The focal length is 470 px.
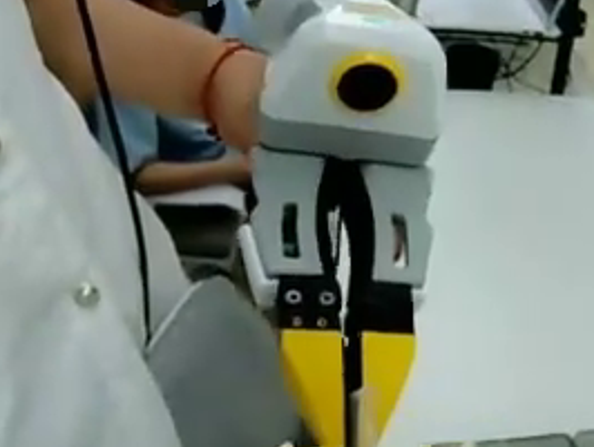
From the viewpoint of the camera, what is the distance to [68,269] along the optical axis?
19.7 centimetres

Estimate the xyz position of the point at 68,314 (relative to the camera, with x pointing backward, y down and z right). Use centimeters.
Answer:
(-19.5, 3.9, -10.5)

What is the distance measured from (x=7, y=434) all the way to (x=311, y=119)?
181 mm

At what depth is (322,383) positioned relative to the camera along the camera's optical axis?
158 mm

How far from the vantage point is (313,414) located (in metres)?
0.155

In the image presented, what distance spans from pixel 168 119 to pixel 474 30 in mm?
600

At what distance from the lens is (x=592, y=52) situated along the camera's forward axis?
2617mm

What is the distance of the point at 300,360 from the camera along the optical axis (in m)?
0.161

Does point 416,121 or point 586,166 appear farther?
point 586,166

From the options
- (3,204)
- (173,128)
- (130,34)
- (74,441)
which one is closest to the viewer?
(3,204)

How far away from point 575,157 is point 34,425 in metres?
0.698

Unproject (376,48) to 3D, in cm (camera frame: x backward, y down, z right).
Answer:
(-15.9, -6.3, 2.6)

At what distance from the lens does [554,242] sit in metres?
0.488

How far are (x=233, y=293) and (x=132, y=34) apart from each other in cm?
19.4

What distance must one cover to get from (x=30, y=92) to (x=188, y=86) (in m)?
0.109

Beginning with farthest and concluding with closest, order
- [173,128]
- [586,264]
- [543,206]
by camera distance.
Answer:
[173,128], [543,206], [586,264]

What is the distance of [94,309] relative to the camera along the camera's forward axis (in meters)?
0.208

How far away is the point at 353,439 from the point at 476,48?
2.147 m

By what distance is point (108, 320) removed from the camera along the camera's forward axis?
21.4cm

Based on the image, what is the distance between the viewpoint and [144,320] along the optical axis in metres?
0.276

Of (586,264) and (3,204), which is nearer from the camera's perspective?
(3,204)

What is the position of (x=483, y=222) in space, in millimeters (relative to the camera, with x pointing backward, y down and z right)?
(-527, -2, 218)

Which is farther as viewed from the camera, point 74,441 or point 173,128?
point 173,128
